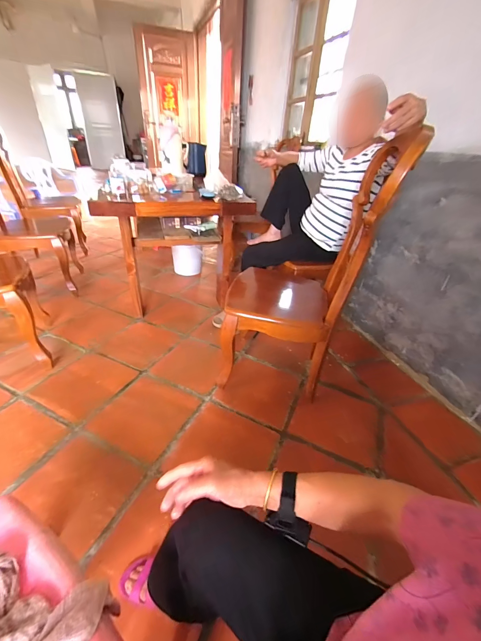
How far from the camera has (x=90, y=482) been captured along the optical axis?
0.856m

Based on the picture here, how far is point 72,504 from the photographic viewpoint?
0.793 m

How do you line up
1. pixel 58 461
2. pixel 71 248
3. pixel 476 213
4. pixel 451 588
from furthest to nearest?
pixel 71 248 → pixel 476 213 → pixel 58 461 → pixel 451 588

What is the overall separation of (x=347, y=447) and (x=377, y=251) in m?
1.026

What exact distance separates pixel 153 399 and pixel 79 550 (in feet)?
1.615

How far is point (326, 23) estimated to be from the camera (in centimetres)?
173.2

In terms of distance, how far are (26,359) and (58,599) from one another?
43.79 inches

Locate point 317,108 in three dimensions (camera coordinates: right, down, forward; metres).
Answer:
(0.552, -1.521, 1.954)

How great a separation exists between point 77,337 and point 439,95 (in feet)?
6.962

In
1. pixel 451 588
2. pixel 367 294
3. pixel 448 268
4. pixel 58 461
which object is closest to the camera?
pixel 451 588

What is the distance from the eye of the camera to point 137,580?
0.673 m

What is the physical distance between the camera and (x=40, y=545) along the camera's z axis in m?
0.482

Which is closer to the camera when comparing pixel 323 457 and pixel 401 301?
pixel 323 457

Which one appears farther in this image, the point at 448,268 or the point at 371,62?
the point at 371,62

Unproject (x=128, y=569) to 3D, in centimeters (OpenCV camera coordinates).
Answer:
(-28.6, 63.6, 69.7)

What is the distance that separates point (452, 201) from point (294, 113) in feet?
5.571

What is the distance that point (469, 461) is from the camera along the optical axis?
1186 mm

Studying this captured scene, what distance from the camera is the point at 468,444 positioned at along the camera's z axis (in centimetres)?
120.3

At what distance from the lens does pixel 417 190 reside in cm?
118.2

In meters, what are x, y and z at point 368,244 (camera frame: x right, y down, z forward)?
(0.373, -0.223, 0.795)

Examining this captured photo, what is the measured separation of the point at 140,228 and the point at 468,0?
1731 mm

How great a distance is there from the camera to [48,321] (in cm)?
151.2

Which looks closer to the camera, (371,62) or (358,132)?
(358,132)
